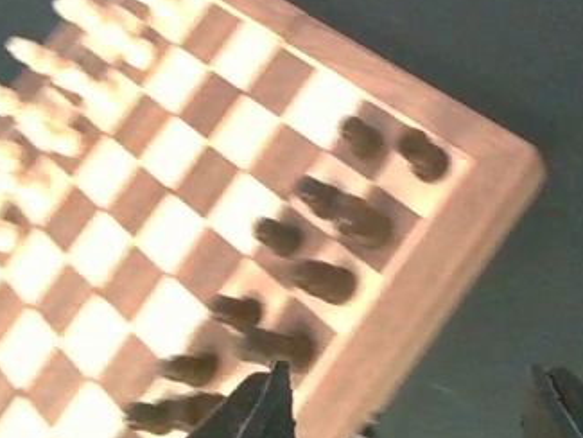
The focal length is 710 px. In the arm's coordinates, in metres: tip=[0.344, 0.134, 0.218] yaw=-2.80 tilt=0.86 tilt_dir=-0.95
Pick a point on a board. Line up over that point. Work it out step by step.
Board: pixel (54, 331)
Spot straight below the gripper: (560, 421)
Error right in the picture: about -0.240 m
Error up in the picture: about 0.041 m
Picture right, in the arm's axes = (cos(yaw), sin(yaw)) = (cos(-2.80), sin(-2.80)) = (-0.942, -0.335)
Picture up, in the arm's axes = (-sin(yaw), cos(yaw)) = (0.335, -0.942)
Move = error right * picture right + error up * picture up = -0.240 * (-0.942, -0.335) + 0.041 * (0.335, -0.942) = (0.240, 0.042) m
Goal = tip + move = (0.344, 0.134) + (0.240, 0.042) = (0.584, 0.176) m
Length of the move = sqrt(0.240^2 + 0.042^2) = 0.244 m
Already lined up (within 0.02 m)? 0.244 >= 0.02, so no
